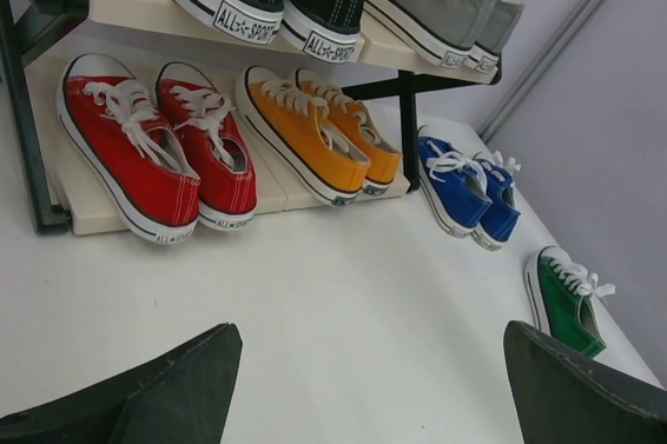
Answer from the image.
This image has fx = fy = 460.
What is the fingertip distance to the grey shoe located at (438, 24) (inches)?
Distance is 15.9 inches.
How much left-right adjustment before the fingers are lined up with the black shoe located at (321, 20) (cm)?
3.6 centimetres to the left.
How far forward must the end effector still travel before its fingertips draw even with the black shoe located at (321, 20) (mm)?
Close to 255 millimetres.
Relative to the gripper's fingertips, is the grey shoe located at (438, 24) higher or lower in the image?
In the image, the grey shoe located at (438, 24) appears higher than the gripper's fingertips.
